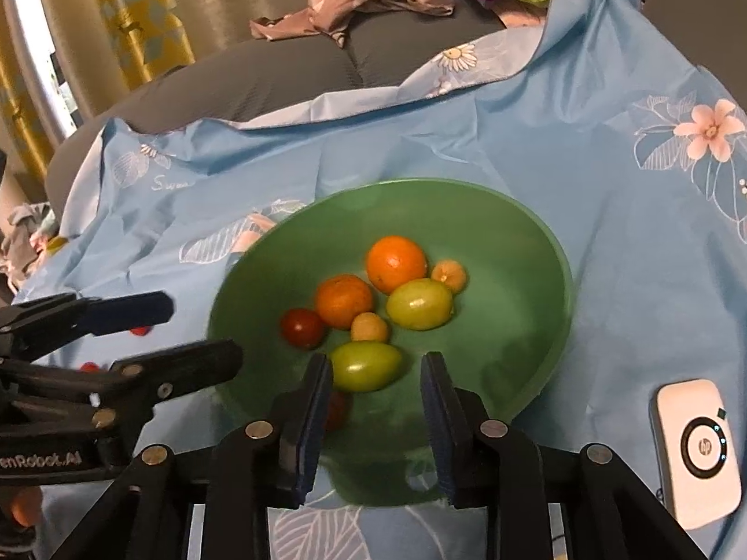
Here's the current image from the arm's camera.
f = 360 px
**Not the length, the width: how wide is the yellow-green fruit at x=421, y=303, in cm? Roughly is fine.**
5 centimeters

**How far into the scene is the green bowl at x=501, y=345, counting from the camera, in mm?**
221 millimeters

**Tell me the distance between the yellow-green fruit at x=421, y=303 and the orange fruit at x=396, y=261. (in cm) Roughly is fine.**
4 centimeters

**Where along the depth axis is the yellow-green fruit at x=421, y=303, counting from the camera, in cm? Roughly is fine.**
24 centimeters

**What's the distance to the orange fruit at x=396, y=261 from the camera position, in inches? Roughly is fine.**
10 inches

